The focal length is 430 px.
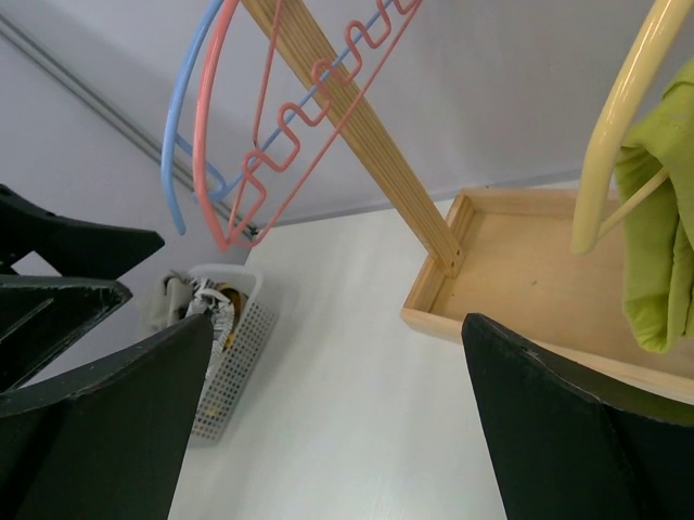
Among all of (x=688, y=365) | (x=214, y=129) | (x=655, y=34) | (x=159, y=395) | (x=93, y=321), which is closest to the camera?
(x=159, y=395)

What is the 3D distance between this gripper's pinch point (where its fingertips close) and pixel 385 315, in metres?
0.553

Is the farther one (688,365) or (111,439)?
(688,365)

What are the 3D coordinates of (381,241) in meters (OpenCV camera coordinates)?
(0.064, -0.042, 0.797)

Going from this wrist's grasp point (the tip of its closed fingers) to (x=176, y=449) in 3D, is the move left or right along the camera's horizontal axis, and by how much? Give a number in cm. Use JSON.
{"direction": "left", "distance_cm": 4.4}

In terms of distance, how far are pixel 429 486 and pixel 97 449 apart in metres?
0.510

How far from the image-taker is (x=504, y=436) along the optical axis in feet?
0.376

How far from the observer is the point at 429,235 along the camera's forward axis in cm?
58.7

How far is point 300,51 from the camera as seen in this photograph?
1.290ft

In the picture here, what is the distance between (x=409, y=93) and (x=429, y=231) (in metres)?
0.213

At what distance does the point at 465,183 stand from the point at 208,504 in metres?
0.692

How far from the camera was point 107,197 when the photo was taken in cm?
85.0

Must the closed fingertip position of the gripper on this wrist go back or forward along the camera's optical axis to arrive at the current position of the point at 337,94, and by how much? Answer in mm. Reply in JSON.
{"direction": "forward", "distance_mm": 282}

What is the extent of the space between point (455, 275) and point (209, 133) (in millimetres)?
549

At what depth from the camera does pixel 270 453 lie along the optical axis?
2.196 feet

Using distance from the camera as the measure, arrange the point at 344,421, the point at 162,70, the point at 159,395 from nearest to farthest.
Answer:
the point at 159,395 → the point at 344,421 → the point at 162,70

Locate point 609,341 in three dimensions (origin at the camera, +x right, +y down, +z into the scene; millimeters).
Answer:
(301, 90, 482)

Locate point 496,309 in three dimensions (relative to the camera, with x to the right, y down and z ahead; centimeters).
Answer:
(20.5, 6.3, 58.4)

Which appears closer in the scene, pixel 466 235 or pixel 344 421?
pixel 344 421

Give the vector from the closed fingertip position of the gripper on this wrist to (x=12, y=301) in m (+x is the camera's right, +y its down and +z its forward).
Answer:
(-0.166, -0.001, 0.064)

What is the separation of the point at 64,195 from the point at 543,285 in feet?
2.752

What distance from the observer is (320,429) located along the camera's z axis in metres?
0.643

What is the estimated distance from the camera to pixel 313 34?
400mm

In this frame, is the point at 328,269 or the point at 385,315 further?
the point at 328,269

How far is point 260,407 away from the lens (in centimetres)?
73.6

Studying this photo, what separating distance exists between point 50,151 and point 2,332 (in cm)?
71.2

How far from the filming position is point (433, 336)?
62.2cm
